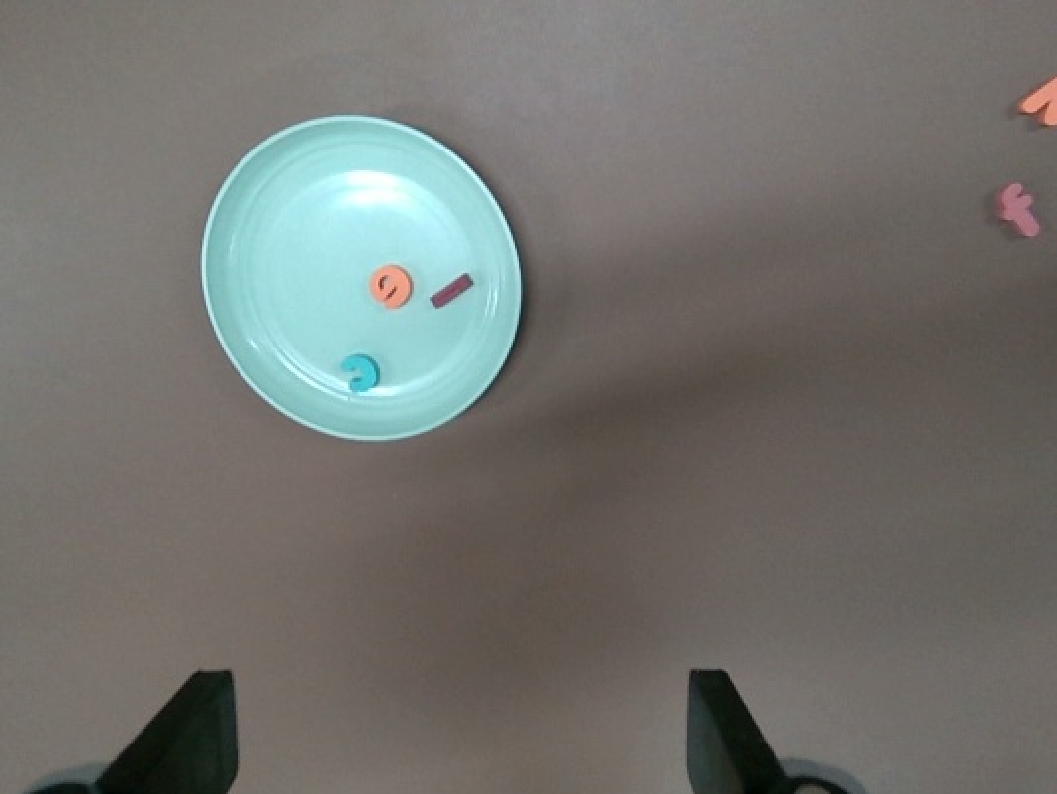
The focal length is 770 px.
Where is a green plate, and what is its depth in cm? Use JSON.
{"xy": [341, 198], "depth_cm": 46.8}
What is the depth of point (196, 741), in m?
0.131
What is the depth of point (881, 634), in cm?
53.3
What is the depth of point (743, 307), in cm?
47.2
